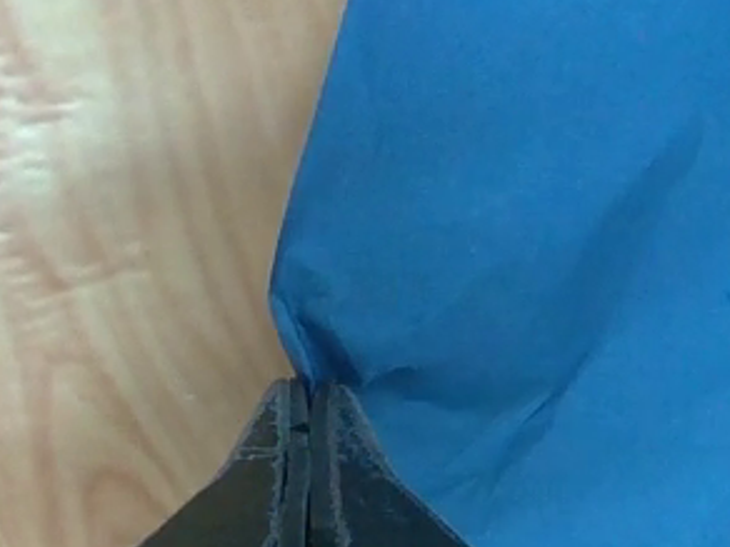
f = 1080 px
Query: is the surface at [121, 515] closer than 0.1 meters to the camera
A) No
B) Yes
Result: A)
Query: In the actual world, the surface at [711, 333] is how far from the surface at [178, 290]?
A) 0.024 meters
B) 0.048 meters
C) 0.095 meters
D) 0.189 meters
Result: C)
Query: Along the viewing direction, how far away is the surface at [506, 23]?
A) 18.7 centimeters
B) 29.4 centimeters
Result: A)
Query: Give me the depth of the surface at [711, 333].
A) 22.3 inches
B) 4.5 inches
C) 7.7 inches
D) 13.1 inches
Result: C)
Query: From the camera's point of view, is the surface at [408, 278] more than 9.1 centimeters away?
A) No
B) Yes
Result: B)
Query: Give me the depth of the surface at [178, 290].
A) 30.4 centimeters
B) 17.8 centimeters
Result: B)
